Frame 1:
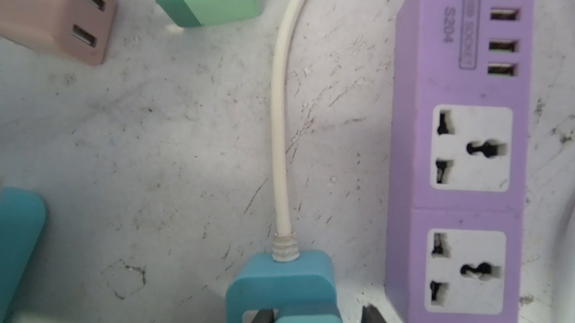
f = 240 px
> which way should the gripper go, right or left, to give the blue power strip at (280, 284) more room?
right
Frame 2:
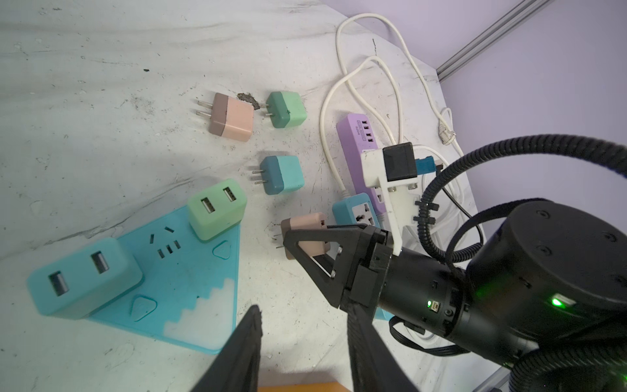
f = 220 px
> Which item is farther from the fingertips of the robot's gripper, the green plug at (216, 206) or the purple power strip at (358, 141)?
purple power strip
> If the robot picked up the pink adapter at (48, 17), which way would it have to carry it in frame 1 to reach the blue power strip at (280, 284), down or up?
down
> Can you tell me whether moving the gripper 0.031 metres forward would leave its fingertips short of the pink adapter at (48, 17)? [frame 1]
Yes
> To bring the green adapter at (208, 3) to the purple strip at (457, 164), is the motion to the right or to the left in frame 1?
right
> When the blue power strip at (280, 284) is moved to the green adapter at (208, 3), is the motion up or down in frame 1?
up
